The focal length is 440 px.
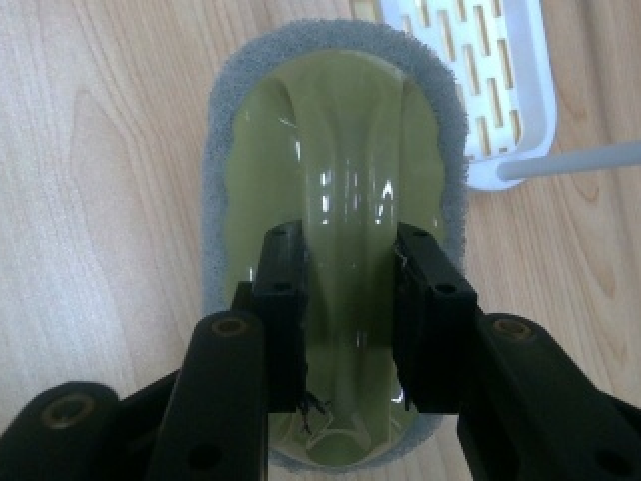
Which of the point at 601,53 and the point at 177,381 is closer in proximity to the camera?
the point at 177,381

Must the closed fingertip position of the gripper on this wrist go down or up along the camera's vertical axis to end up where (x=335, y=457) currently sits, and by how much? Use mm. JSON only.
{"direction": "down", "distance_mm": 41}

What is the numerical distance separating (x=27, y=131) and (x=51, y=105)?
0.044 ft

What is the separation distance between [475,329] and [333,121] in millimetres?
49

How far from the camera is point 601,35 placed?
223 millimetres

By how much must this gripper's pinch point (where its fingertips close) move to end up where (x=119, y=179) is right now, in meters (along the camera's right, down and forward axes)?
(-0.083, -0.031, 0.055)

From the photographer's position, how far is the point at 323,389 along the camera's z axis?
9.3cm

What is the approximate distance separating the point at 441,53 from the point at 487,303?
11.8 centimetres

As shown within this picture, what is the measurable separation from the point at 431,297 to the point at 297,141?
44mm

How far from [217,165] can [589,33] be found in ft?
0.694

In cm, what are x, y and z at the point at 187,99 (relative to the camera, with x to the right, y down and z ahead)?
(-5.4, -5.7, 17.3)

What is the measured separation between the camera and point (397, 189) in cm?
9.5

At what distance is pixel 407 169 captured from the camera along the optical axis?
10.5cm

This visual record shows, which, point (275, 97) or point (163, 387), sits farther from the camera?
point (275, 97)

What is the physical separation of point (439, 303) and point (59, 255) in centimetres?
15.0

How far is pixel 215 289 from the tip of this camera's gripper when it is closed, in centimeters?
3.7

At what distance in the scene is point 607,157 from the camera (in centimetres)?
13.3

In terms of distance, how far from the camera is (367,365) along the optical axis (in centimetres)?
9.3

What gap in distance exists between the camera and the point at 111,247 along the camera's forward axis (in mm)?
169

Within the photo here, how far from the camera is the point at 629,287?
238mm

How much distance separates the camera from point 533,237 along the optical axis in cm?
22.0

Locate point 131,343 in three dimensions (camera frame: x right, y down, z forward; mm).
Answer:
(-77, 42, 173)

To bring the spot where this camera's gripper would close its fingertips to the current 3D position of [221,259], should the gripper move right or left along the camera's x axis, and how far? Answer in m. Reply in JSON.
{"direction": "left", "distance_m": 0.031}

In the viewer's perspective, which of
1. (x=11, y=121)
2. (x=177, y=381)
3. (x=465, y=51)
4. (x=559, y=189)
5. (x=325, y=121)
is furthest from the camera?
(x=559, y=189)

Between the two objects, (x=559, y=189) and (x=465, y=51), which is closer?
(x=465, y=51)

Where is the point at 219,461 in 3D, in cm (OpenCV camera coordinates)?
(-1.1, 2.5, 4.8)

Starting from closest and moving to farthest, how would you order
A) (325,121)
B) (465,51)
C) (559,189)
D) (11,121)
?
(325,121)
(11,121)
(465,51)
(559,189)
